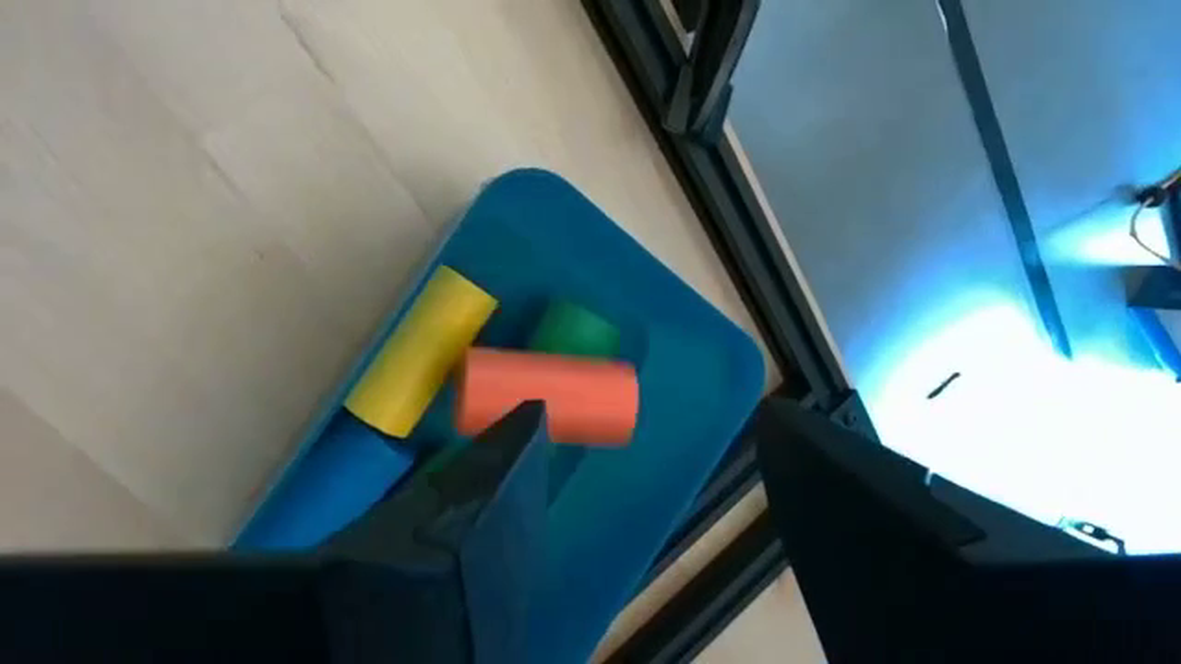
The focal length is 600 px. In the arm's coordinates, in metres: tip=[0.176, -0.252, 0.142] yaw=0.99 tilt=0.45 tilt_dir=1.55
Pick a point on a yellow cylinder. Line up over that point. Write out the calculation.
Yellow cylinder: pixel (453, 307)
Going straight down, the gripper lands at: (509, 350)
Gap right in the picture ≈ -0.015 m
Gap up in the picture ≈ 0.014 m
Picture right, in the arm's axes = (cos(yaw), sin(yaw)) = (cos(0.99), sin(0.99)) = (0.549, 0.836)
Picture up, in the arm's axes = (-sin(yaw), cos(yaw)) = (-0.836, 0.549)
Move = gap right * picture right + gap up * picture up = -0.015 * (0.549, 0.836) + 0.014 * (-0.836, 0.549) = (-0.020, -0.005) m
Goal = tip + move = (0.176, -0.252) + (-0.020, -0.005) = (0.156, -0.257) m
Distance to move = sqrt((-0.020)^2 + (-0.005)^2) = 0.021 m
Already lined up (within 0.02 m)? 0.021 >= 0.02, so no
